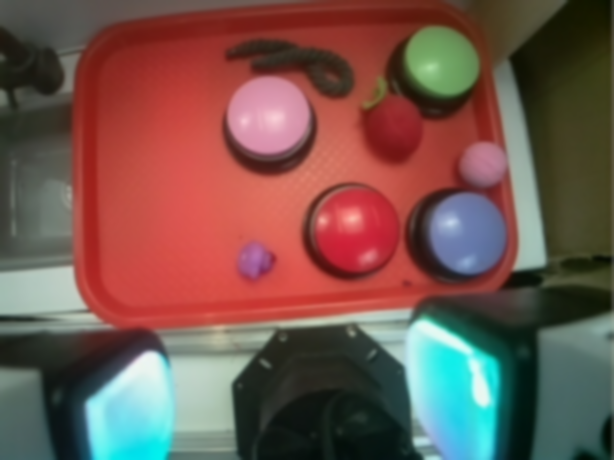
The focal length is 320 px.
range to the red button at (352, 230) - 26.4 cm
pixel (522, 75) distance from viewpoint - 32.2 cm
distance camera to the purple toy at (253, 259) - 26.7 cm
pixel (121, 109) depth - 29.9 cm
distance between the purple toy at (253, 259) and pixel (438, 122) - 22.4 cm
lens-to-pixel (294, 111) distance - 26.7 cm
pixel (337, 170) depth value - 29.8 cm
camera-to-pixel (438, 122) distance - 30.6 cm
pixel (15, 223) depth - 29.5 cm
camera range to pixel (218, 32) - 30.5 cm
